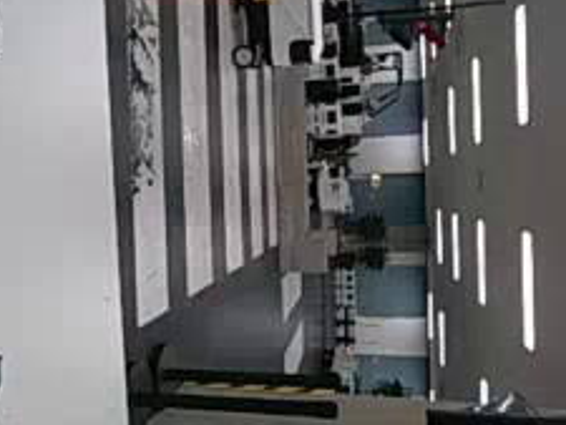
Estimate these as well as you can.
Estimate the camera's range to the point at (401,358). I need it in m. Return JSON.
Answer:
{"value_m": 13.440}
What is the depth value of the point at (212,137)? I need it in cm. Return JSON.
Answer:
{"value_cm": 380.1}
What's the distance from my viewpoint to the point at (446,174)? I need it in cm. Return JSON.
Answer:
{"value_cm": 1117.9}
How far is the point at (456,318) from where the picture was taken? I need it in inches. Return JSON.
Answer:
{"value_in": 419.9}
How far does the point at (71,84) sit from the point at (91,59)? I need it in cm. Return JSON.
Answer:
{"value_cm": 5.8}
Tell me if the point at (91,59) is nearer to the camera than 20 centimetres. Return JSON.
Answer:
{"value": false}
